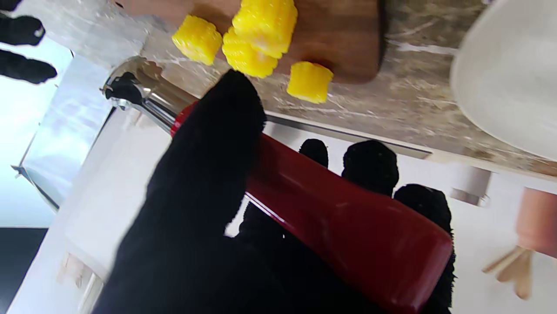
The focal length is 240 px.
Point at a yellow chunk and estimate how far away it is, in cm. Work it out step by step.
Position in the image: (196, 38)
Edge pixels: (188, 57), (206, 21)
Span in pixels = sqrt((206 - 188)^2 + (57 - 21)^2) = 40 px
Physical span: about 4.6 cm
Depth = focal length * physical span / span in pixels = 240 * 4.6 / 40 = 27.6 cm
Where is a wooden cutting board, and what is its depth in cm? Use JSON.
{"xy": [335, 38], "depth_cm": 20.8}
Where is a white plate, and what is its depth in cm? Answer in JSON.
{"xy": [503, 71], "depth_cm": 16.3}
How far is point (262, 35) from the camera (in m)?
0.180
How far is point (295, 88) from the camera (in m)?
0.253
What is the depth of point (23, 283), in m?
0.941
